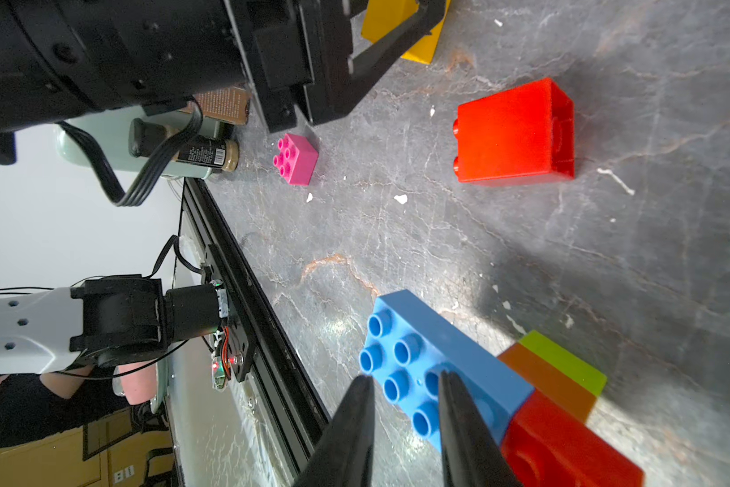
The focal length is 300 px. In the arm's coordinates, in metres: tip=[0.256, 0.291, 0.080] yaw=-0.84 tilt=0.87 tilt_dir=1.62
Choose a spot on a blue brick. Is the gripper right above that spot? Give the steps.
Blue brick: at (468, 363)
Going straight down, the gripper lands at: (431, 374)
Gap right in the image ~ 0.011 m
Gap up in the image ~ 0.005 m
Image right, in the arm's axes = (cos(yaw), sin(yaw)) = (cos(-0.84), sin(-0.84)) = (0.667, -0.745)
Image up, in the arm's axes = (-sin(yaw), cos(yaw)) = (0.745, 0.667)
Move = gap right * image right + gap up * image up = 0.011 * (0.667, -0.745) + 0.005 * (0.745, 0.667) = (0.011, -0.005) m
Goal = tip + move = (0.256, 0.291) + (0.011, -0.005) = (0.267, 0.286) m
Distance to move = sqrt(0.011**2 + (-0.005)**2) = 0.012 m
Lined up (within 0.02 m)? 0.012 < 0.02, so yes
